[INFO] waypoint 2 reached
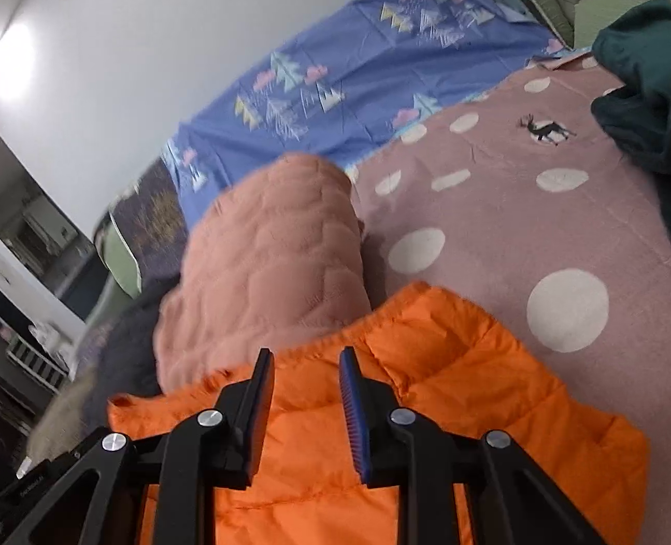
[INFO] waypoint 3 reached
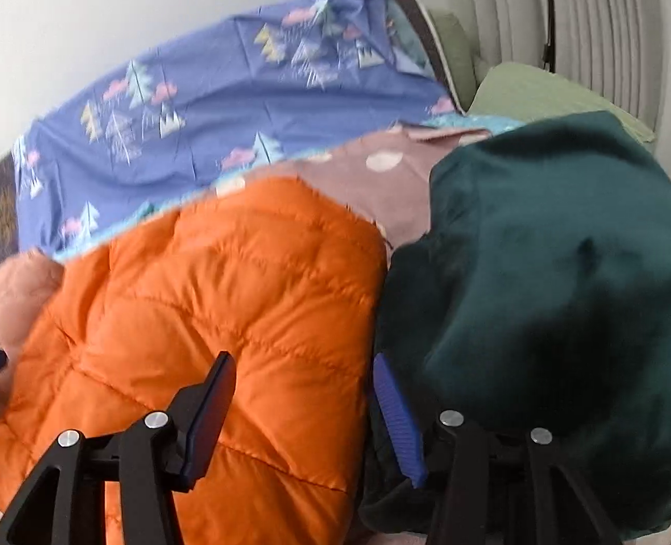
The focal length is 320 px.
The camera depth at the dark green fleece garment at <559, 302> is 10cm.
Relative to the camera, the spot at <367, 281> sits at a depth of 22cm.
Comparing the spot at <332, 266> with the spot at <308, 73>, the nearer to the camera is the spot at <332, 266>.
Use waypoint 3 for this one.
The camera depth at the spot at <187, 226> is 23cm.
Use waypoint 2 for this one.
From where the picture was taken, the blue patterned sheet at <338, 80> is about 85cm away.
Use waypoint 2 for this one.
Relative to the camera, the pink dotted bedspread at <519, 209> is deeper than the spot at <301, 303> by 5cm.
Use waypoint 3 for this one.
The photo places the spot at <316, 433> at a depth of 14cm.
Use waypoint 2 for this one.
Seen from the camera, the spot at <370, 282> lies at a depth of 32cm.
